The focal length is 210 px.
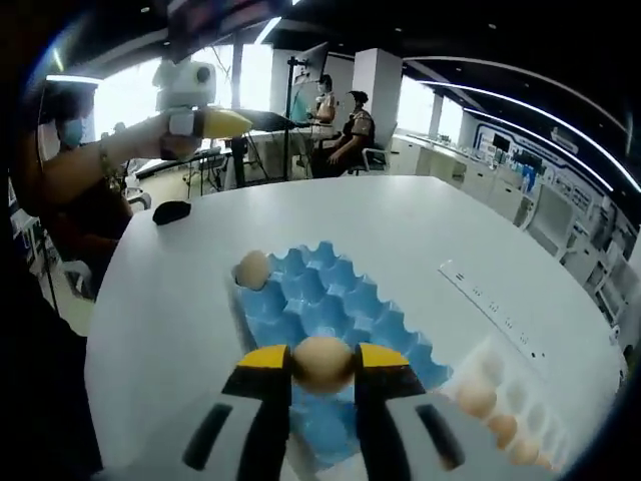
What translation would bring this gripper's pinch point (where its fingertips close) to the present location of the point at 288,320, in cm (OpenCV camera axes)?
(-4.3, 1.4, 6.0)

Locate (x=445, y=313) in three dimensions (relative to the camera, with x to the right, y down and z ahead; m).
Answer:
(0.166, 0.091, 0.241)

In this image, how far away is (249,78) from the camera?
9.503ft

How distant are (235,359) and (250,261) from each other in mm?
110

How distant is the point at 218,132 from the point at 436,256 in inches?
15.10

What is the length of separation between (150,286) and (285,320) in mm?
220

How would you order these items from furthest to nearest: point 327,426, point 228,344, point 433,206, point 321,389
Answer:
1. point 433,206
2. point 228,344
3. point 327,426
4. point 321,389

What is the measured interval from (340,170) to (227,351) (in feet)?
6.367

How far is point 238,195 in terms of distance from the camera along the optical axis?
0.488 m

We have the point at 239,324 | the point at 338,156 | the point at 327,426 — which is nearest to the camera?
the point at 327,426

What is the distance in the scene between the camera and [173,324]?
190mm

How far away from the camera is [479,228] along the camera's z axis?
0.475 m

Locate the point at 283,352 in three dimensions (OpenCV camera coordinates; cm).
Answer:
(-2.0, 5.5, 9.8)

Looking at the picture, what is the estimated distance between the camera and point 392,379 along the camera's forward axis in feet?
0.228

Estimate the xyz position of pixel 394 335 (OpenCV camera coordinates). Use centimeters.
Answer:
(7.2, 9.1, 19.2)

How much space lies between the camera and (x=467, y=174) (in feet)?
6.471

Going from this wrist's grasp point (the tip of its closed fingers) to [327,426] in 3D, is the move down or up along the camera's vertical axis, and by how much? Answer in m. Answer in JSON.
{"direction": "down", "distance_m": 0.083}

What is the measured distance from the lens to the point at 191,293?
233 mm

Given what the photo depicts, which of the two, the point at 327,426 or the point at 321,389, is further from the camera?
the point at 327,426

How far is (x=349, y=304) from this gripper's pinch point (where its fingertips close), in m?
0.086

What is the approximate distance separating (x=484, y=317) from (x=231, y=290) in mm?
361

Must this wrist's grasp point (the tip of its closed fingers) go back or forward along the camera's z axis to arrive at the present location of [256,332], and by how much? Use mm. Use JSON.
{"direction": "forward", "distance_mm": 44}

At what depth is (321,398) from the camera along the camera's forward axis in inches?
5.35

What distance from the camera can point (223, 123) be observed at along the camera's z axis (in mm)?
164

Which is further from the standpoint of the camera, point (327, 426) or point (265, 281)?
point (265, 281)

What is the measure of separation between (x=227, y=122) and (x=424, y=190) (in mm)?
678

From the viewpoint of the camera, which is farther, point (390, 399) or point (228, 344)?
point (228, 344)
